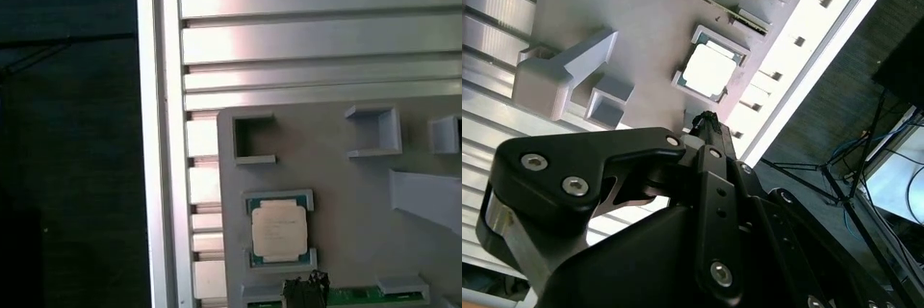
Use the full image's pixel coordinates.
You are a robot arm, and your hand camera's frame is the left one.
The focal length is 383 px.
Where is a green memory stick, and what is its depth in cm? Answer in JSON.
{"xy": [355, 296], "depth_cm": 30.0}
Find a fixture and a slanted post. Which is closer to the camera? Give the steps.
Fixture: pixel (346, 228), depth ≈ 31.7 cm
Slanted post: pixel (458, 199), depth ≈ 18.5 cm
Depths: 18.5 < 31.7
Answer: slanted post
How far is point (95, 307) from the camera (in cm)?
112.9
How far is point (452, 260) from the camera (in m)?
0.318
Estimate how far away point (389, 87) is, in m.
0.327
